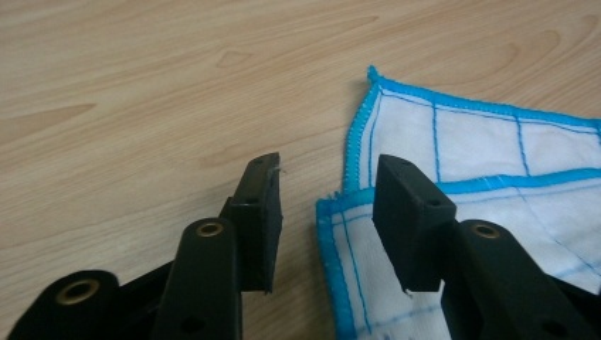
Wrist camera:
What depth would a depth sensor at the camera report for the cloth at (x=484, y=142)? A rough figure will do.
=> 161 mm.
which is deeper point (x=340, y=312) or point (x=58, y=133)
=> Point (x=58, y=133).
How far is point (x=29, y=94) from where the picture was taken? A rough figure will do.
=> 149 mm.
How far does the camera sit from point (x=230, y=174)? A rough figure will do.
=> 138 mm.
